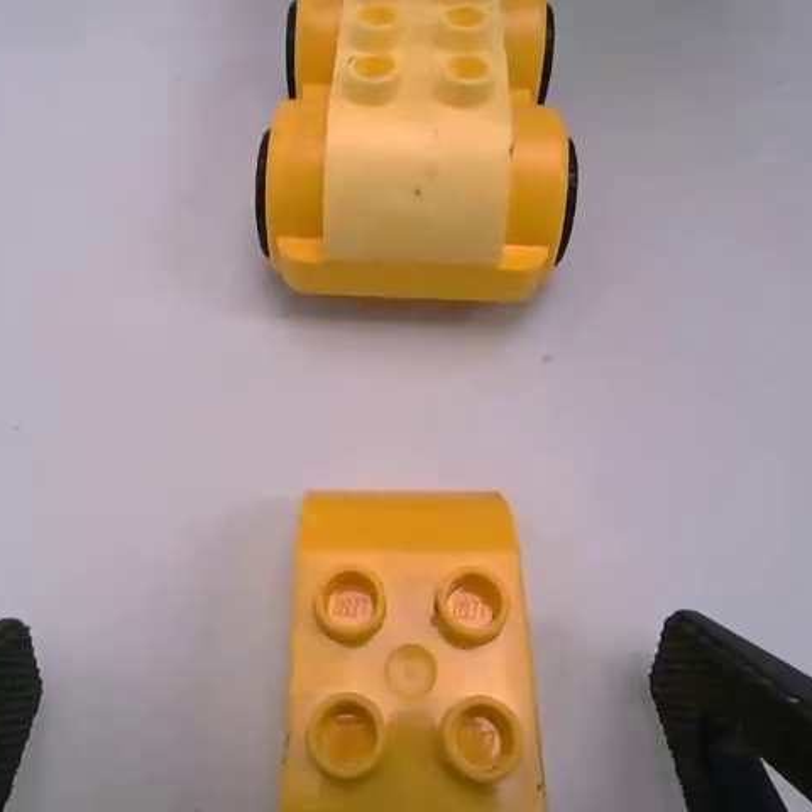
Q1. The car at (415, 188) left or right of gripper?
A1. right

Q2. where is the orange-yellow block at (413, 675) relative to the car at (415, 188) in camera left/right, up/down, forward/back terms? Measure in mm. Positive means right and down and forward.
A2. [-3, +72, -30]

